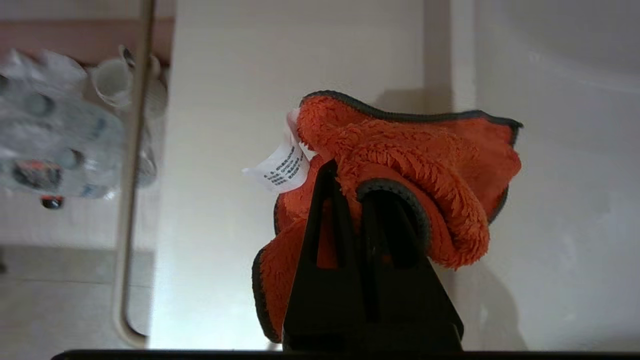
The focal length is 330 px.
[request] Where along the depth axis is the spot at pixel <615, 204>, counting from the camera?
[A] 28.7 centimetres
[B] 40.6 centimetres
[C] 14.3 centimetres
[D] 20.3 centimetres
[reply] [A] 28.7 centimetres
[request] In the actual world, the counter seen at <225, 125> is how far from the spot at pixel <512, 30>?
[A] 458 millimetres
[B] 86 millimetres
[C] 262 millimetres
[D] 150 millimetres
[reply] [C] 262 millimetres
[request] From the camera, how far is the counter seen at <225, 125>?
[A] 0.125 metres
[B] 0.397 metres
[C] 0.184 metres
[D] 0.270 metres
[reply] [D] 0.270 metres
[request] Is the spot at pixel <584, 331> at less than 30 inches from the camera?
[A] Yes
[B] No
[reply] [A] Yes
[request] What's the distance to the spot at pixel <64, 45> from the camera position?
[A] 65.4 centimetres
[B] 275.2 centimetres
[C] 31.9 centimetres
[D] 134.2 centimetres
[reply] [A] 65.4 centimetres
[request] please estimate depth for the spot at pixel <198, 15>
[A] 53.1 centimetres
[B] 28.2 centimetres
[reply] [B] 28.2 centimetres
